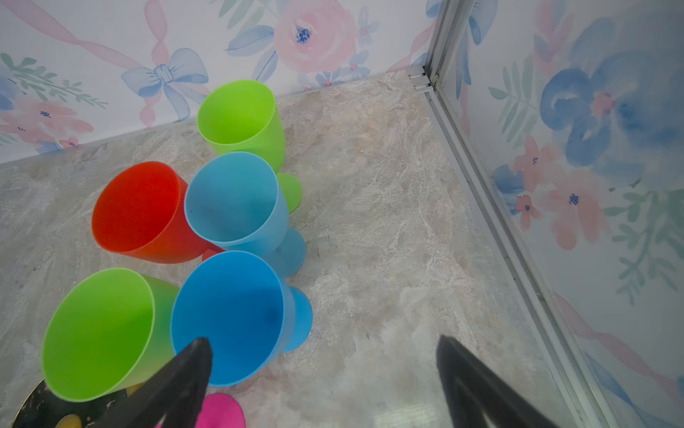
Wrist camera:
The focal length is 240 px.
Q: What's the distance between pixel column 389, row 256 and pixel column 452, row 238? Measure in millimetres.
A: About 94 mm apart.
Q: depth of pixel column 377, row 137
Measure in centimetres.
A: 42.3 cm from the camera.
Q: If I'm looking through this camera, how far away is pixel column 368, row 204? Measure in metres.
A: Approximately 0.375 m.
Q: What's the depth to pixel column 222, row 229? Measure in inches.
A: 9.6 in, roughly.
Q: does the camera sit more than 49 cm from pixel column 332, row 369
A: no
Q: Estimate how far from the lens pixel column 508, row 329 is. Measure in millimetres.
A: Looks like 293 mm.
